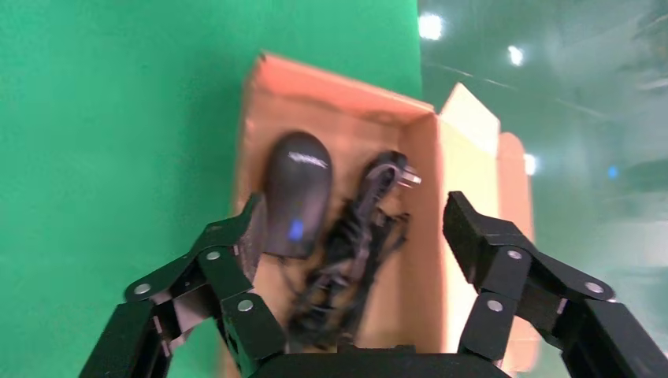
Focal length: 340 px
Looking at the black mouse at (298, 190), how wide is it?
approximately 5.0 centimetres
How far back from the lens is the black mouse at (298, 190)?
approximately 25.1 centimetres
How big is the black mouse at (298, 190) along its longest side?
approximately 9.5 centimetres
